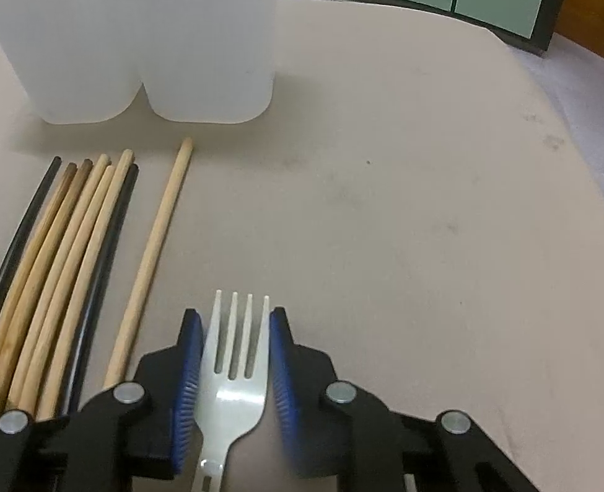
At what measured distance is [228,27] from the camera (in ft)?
0.46

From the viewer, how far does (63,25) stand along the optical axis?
12.8cm

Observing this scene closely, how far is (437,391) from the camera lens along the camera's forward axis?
12.3 centimetres

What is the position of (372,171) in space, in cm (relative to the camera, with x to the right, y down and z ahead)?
(3.3, -3.4, 17.4)

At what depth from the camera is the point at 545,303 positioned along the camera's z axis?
142 millimetres

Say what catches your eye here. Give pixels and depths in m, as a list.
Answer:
- tabletop [419, 208]: 0.164 m
- fork [233, 406]: 0.112 m

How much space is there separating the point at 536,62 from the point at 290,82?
1.63 metres

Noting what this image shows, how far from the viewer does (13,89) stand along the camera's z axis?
8.26 inches

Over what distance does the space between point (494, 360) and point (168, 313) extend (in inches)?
4.95

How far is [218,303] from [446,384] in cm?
8.7

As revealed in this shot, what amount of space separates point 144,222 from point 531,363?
174 millimetres

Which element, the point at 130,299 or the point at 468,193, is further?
the point at 468,193

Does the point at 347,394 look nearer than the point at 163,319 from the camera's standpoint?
Yes

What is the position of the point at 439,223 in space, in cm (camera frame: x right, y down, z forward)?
(6.1, -0.9, 16.0)

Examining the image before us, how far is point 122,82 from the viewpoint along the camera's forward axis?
17.2 centimetres

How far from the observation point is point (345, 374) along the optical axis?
0.411ft

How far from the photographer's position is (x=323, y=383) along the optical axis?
0.290 ft
